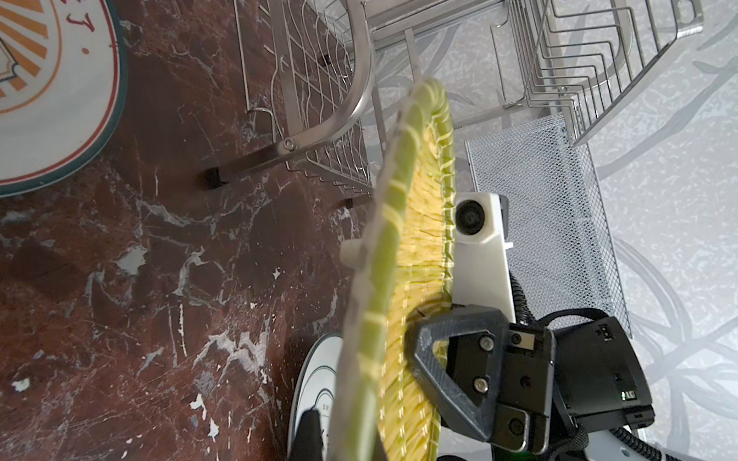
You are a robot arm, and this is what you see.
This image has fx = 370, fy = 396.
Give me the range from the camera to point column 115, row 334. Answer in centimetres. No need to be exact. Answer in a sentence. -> From where the picture was taken, point column 115, row 334 is about 20 cm away.
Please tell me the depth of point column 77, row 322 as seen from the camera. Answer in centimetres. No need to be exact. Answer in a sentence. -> Point column 77, row 322 appears at a camera distance of 18 cm.
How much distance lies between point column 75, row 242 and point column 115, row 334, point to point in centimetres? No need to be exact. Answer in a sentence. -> distance from point column 75, row 242 to point column 115, row 334 is roughly 5 cm
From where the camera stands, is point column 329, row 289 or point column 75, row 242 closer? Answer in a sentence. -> Of the two, point column 329, row 289 and point column 75, row 242, the one nearest the camera is point column 75, row 242.
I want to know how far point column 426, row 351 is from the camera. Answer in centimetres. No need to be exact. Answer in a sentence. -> Point column 426, row 351 has a depth from the camera of 17 cm.
